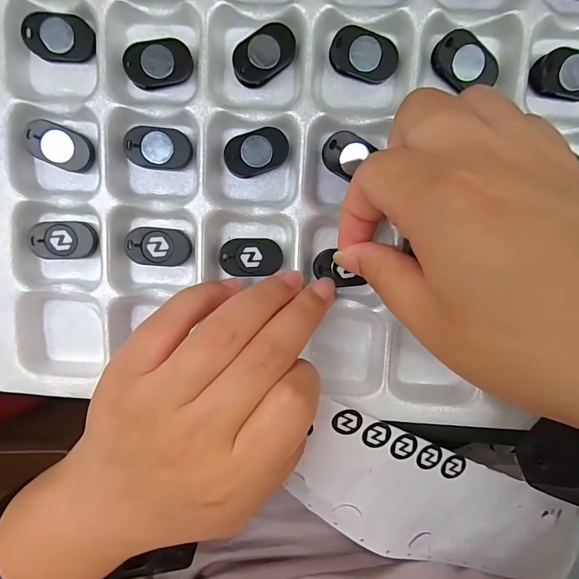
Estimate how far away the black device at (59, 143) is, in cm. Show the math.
Edges: (25, 132), (94, 160)
Real span ≈ 3.4 cm
Apparent span = √((94 − 25)² + (160 − 132)²) = 74 px
Focal length ≈ 390 px
Depth = focal length × real span / apparent span = 390 × 3.4 / 74 = 17.9 cm
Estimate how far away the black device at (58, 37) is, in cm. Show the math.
Edges: (21, 34), (95, 40)
Real span ≈ 3.3 cm
Apparent span = √((95 − 21)² + (40 − 34)²) = 74 px
Depth = focal length × real span / apparent span = 390 × 3.3 / 74 = 17.4 cm
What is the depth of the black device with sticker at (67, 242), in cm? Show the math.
Edges: (28, 241), (98, 239)
Real span ≈ 3.3 cm
Apparent span = √((98 − 28)² + (241 − 239)²) = 70 px
Depth = focal length × real span / apparent span = 390 × 3.3 / 70 = 18.4 cm
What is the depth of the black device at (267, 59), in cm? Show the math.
Edges: (235, 75), (293, 34)
Real span ≈ 3.1 cm
Apparent span = √((293 − 235)² + (75 − 34)²) = 71 px
Depth = focal length × real span / apparent span = 390 × 3.1 / 71 = 17.0 cm
